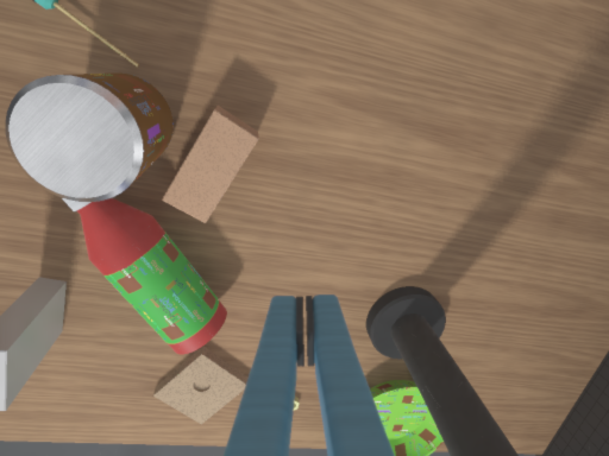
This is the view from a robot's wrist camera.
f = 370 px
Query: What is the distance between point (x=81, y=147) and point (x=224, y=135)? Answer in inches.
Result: 4.2
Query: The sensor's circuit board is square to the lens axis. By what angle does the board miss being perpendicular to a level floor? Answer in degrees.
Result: 66
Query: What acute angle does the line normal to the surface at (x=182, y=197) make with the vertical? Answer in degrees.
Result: 0
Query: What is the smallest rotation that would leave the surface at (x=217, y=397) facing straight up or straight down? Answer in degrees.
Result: 0
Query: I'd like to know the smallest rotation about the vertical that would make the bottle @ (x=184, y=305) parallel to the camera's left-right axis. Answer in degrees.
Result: 62
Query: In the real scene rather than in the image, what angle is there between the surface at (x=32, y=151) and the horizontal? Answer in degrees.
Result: 0
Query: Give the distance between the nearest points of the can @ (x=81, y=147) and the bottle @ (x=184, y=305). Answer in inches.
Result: 0.4
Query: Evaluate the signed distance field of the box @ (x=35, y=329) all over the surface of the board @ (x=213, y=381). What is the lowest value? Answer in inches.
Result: 4.7
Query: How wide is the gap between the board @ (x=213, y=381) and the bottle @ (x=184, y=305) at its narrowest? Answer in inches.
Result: 1.5
